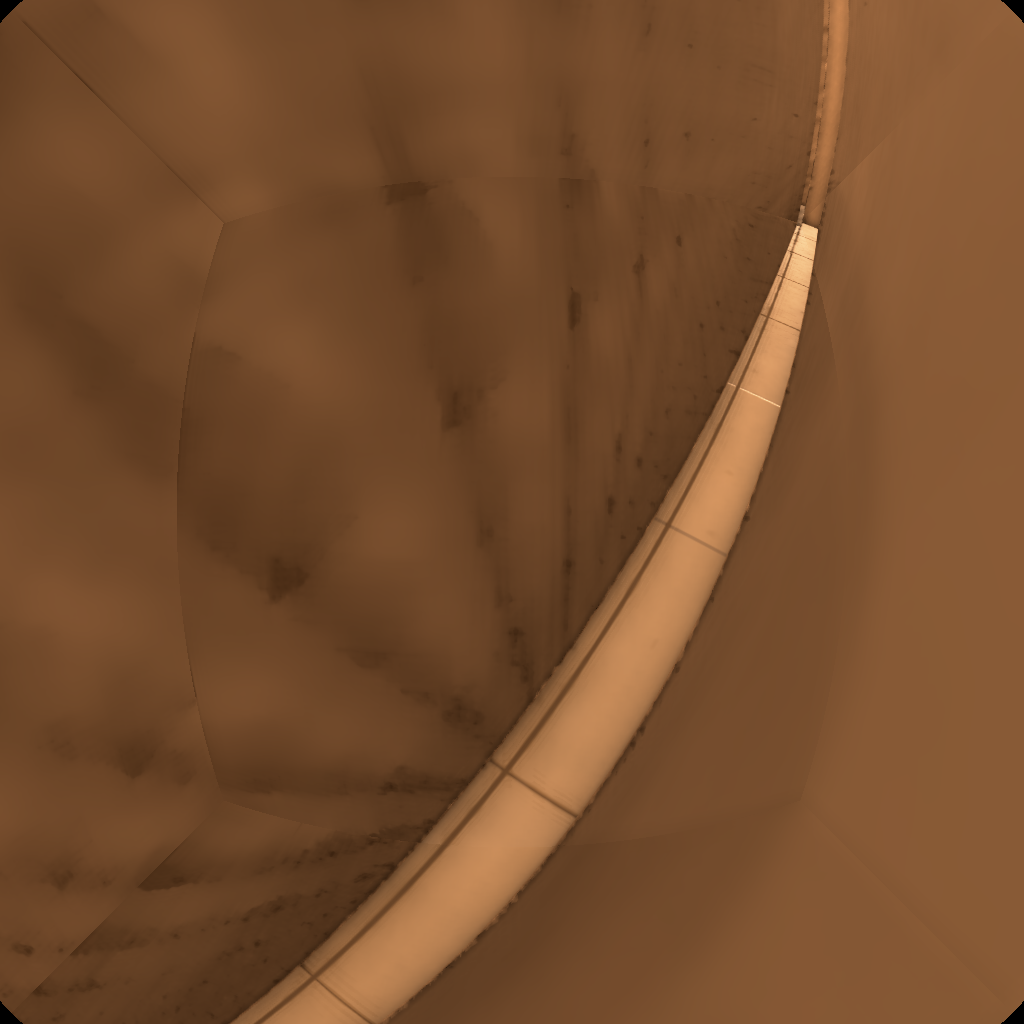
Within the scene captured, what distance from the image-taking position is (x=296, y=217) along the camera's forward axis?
0.040 metres

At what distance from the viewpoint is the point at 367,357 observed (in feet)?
0.206

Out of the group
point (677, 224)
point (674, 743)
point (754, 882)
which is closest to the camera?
point (754, 882)

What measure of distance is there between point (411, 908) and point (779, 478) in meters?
0.500

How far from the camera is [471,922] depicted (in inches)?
9.90

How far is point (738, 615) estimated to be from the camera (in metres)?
0.218

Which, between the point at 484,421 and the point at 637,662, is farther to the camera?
the point at 637,662

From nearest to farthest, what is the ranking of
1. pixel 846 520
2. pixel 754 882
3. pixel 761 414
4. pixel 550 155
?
pixel 754 882
pixel 550 155
pixel 846 520
pixel 761 414

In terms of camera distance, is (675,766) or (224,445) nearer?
(224,445)

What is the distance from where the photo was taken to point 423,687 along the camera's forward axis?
0.143m

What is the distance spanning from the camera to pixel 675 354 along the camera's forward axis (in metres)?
0.232

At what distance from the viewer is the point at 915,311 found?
0.086 m

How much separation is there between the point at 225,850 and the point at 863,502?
218 millimetres

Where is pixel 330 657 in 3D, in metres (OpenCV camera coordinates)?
(-0.042, 0.034, 0.089)

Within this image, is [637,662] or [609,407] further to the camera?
[637,662]

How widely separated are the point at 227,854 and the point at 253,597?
0.099 metres

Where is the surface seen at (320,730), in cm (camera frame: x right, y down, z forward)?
(-5.2, 6.0, 9.8)

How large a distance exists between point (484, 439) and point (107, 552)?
8.4cm

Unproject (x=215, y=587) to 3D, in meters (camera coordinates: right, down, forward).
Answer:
(-0.047, 0.012, 0.055)

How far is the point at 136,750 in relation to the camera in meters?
0.047

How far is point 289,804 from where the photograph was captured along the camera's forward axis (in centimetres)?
9.8

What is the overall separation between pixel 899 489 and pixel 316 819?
21.1cm

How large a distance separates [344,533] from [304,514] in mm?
12
